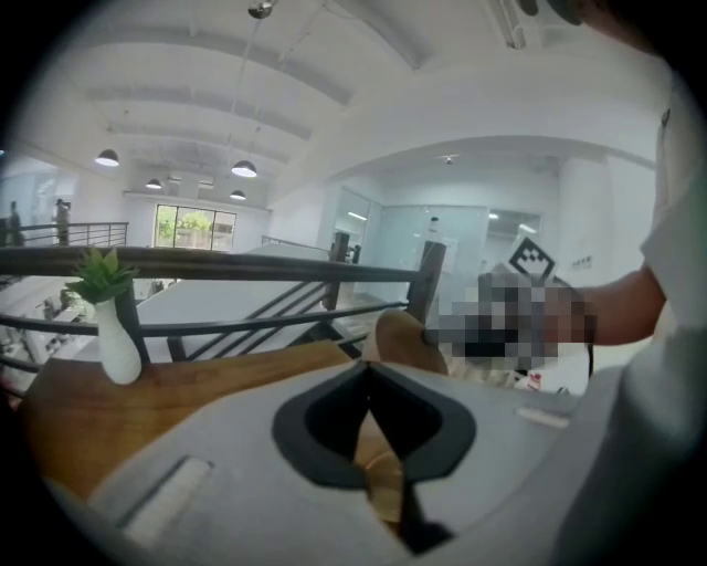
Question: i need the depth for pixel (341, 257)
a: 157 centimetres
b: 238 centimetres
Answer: b

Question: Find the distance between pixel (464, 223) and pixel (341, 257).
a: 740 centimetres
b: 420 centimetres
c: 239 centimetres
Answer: c

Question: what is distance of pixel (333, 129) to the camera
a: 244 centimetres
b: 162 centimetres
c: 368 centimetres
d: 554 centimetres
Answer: a

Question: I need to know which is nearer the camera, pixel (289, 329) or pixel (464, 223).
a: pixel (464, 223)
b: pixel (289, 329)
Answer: b

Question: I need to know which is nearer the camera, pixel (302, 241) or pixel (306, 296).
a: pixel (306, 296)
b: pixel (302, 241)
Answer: a

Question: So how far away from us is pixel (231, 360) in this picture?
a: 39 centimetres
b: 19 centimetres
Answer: a

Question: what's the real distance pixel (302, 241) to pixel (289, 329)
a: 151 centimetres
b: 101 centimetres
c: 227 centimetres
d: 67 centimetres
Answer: c

